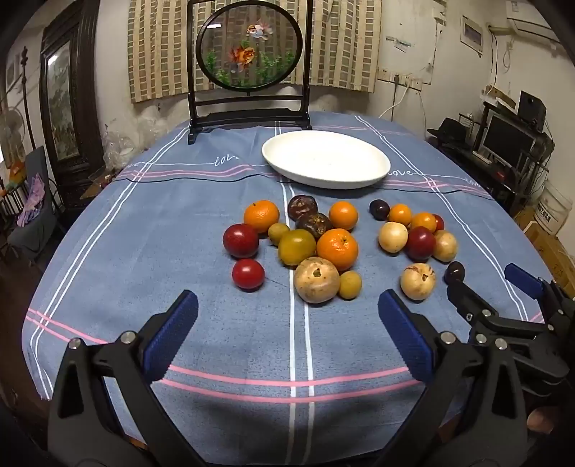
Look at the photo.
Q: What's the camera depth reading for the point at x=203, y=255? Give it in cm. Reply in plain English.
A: 24.7cm from the camera.
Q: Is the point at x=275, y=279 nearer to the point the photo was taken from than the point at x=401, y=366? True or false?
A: False.
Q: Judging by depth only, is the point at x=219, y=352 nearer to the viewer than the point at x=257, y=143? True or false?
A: True.
